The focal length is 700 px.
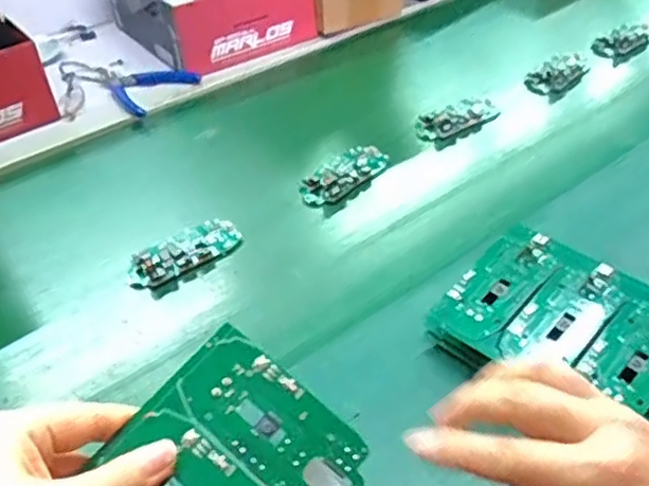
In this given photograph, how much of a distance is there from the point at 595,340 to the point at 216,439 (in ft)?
0.82

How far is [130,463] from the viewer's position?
29.3 cm

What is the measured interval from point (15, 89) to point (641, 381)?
64.9 cm

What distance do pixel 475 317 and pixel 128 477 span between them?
10.01 inches

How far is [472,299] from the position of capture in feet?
1.55

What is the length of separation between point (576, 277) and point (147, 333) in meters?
0.31

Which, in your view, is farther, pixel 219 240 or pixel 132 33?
pixel 132 33

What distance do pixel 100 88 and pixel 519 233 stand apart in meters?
0.53

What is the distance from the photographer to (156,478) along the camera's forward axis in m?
0.30

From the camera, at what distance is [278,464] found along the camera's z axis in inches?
12.67

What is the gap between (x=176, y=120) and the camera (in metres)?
0.81

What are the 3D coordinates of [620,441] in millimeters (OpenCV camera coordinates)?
(118, 79, 277)

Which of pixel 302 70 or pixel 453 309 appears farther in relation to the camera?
pixel 302 70

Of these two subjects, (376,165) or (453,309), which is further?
(376,165)

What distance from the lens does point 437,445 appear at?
304 mm

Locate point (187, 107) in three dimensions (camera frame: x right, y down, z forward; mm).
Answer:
(-160, -159, 817)

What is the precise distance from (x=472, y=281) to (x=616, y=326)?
9.6 centimetres

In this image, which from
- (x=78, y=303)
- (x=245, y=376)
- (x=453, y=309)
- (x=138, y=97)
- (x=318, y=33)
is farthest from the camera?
(x=318, y=33)

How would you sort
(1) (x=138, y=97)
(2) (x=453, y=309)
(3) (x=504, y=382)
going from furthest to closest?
1. (1) (x=138, y=97)
2. (2) (x=453, y=309)
3. (3) (x=504, y=382)

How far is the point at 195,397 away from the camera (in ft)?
1.09

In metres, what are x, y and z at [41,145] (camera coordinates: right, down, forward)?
(-0.298, -0.103, 0.735)

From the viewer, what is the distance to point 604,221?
1.865ft

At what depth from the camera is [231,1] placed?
0.81 metres
